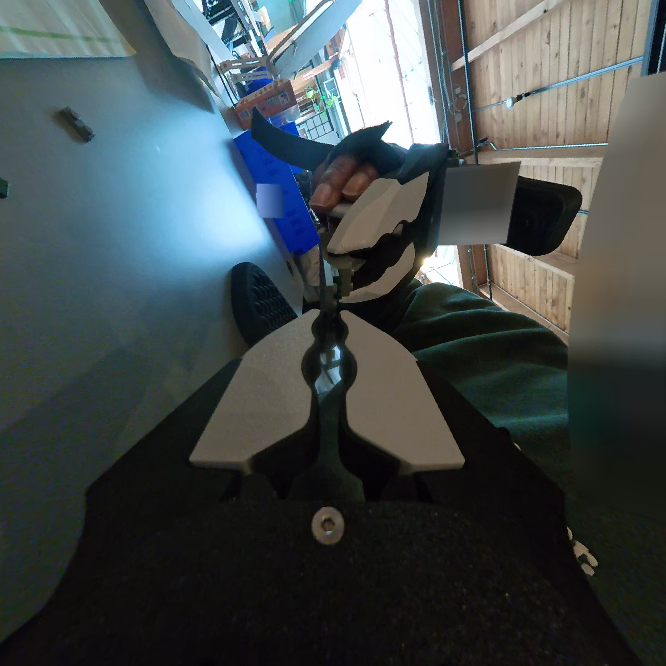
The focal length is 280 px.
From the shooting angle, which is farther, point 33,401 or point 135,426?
point 135,426

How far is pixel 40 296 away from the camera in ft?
0.38

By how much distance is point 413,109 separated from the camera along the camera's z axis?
15.507 feet

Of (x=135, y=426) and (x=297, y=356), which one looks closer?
(x=297, y=356)

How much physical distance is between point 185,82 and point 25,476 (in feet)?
1.63

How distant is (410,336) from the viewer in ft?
1.28

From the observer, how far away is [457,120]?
428.1 centimetres

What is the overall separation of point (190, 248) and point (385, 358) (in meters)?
0.22

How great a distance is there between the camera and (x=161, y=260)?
0.20 m

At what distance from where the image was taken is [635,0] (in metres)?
2.06

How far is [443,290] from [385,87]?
20.228ft

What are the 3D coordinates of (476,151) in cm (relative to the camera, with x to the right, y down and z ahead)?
(214.0, -270.8, 415.8)

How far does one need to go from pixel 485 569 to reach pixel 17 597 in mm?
129

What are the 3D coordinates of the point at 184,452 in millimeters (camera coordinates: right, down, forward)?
(-34, 28, 65)

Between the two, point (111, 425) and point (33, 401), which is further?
point (111, 425)

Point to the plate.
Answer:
(323,277)

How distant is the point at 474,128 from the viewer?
157.87 inches

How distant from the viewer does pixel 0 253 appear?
10.8 centimetres
